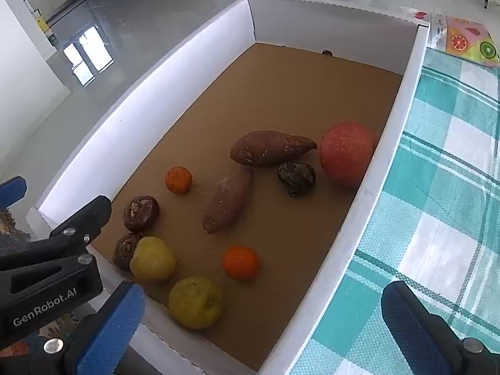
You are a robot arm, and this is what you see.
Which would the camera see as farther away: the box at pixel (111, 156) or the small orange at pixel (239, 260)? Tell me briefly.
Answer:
Farther: the box
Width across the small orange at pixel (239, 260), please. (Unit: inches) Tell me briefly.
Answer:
Something like 1.4 inches.
